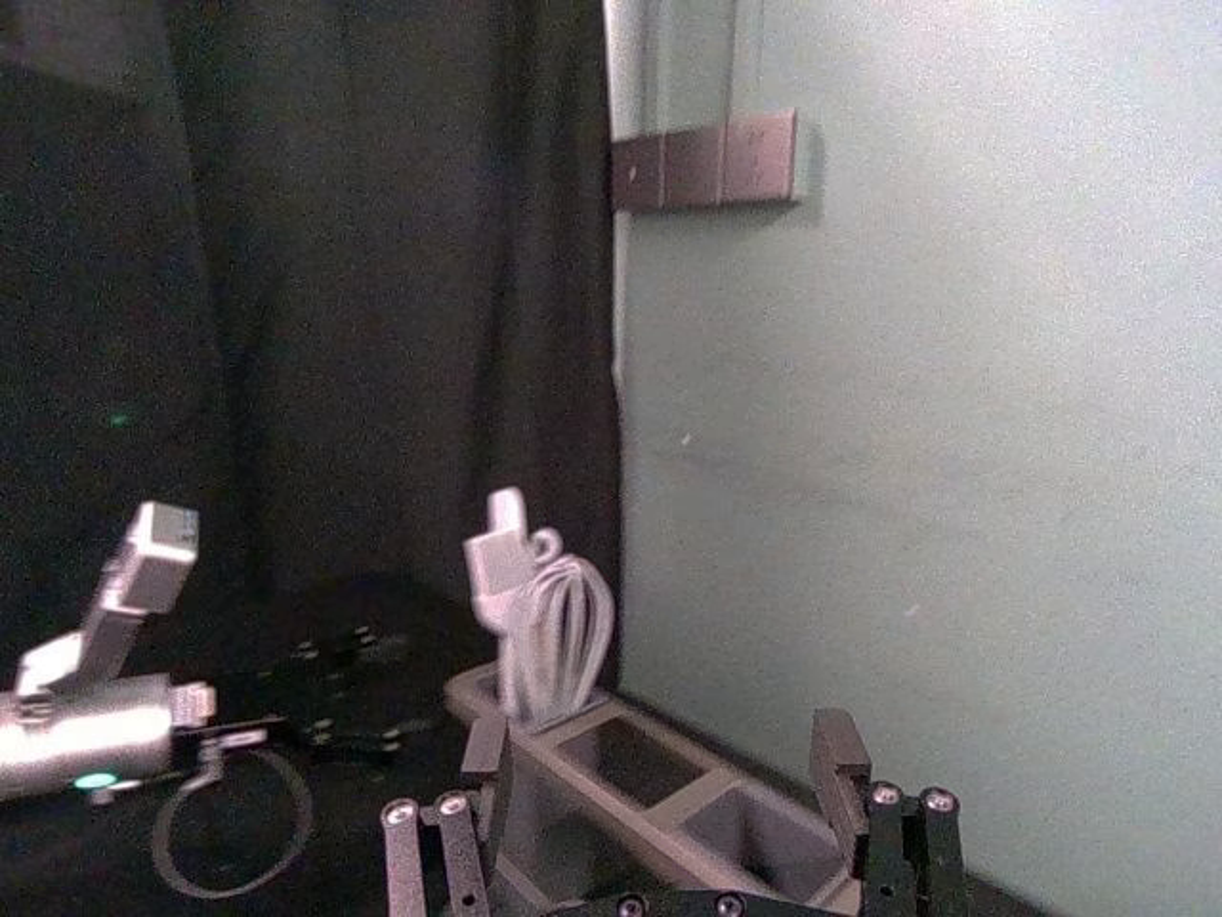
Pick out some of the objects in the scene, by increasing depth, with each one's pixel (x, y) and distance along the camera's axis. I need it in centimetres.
1. gray compartment organizer: [608, 799], 32.4 cm
2. wall switch panel: [751, 159], 80.5 cm
3. black curtain: [338, 293], 85.1 cm

